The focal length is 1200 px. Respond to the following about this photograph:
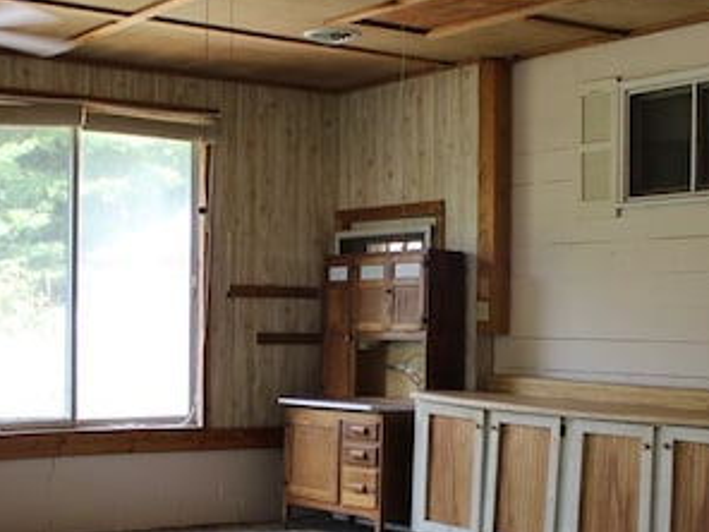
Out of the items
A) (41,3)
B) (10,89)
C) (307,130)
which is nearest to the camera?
(41,3)

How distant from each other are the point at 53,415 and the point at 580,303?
3103mm

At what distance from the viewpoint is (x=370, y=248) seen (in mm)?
7879

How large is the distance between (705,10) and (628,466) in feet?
7.40

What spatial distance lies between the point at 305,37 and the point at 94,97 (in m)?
1.46

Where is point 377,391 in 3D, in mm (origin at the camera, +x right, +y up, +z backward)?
(143, -809, -7753)

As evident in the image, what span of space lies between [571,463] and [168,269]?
2.90m

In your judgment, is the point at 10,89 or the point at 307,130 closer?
the point at 10,89

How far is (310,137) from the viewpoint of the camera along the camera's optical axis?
811cm

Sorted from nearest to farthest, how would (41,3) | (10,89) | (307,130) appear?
(41,3), (10,89), (307,130)

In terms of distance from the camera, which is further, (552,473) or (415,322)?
(415,322)

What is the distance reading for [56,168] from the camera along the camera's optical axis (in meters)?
7.03

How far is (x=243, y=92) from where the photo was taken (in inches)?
307

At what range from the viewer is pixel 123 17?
6137 mm

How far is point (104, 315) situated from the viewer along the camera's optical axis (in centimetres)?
722

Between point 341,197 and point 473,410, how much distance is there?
223cm

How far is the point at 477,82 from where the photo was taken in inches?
284

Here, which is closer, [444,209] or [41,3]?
[41,3]

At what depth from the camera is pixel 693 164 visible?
6.27 metres

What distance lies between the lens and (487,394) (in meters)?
6.94

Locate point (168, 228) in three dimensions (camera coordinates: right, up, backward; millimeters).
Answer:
(-1169, 234, -7527)

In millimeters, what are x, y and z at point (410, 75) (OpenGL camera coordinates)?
(344, 1187, -7657)

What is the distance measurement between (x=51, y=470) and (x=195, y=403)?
1.06 meters
